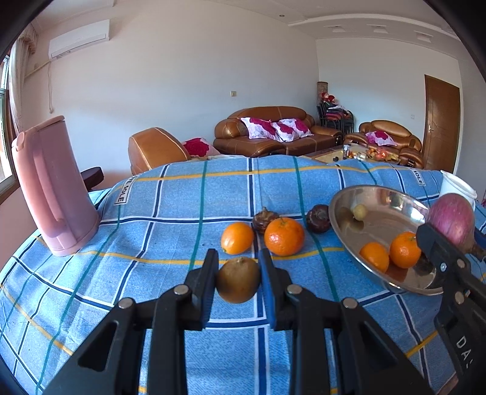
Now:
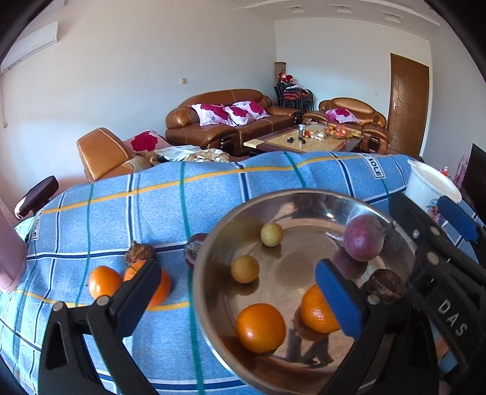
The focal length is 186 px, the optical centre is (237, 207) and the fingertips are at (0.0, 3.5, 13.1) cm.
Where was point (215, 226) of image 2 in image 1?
[332, 199]
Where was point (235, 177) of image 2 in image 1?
[335, 171]
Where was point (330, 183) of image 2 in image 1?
[391, 185]
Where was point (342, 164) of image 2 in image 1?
[397, 172]
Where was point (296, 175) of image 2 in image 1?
[370, 176]
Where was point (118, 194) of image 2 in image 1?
[239, 171]
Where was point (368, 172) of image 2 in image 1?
[414, 180]
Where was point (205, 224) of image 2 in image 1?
[315, 202]
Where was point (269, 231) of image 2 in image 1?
[361, 209]
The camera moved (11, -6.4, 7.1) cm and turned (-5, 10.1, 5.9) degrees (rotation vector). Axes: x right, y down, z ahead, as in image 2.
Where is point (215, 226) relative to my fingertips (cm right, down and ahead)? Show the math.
Match in image 1: (332, 199)
Lens distortion: too large to triangulate
Depth: about 18.7 cm
Right of the camera = (x - centre x) * depth / focal length = (215 - 237) * 18.7 / 186 = -2.2 cm
Down from the camera = (y - centre y) * depth / focal length = (226 - 207) * 18.7 / 186 = 1.9 cm
From the fingertips = (right, down, depth) - fingertips = (-2.2, 1.9, 18.7) - (0.0, 3.5, 13.1) = (-2.2, -1.6, 5.6) cm
Between the fingers? no
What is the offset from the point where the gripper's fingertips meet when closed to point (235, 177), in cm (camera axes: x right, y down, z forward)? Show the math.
Match in image 1: (335, 171)
Lens distortion: too large to triangulate
Depth: about 22.9 cm
Right of the camera = (x - centre x) * depth / focal length = (235 - 237) * 22.9 / 186 = -0.2 cm
Down from the camera = (y - centre y) * depth / focal length = (177 - 207) * 22.9 / 186 = -3.7 cm
From the fingertips = (right, down, depth) - fingertips = (-0.2, -3.7, 22.9) - (0.0, 3.5, 13.1) = (-0.2, -7.2, 9.8) cm
Between the fingers? no
